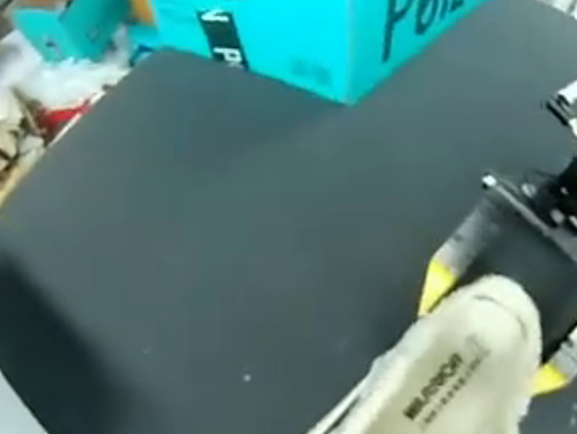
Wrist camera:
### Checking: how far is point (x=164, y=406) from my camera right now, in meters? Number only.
0.272

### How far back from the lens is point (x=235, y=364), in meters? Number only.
0.282

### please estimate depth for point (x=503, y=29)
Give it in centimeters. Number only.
47.1

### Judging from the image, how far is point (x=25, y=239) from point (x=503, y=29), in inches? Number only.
23.5

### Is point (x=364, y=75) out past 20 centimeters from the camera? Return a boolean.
True

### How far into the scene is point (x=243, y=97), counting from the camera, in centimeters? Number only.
42.9

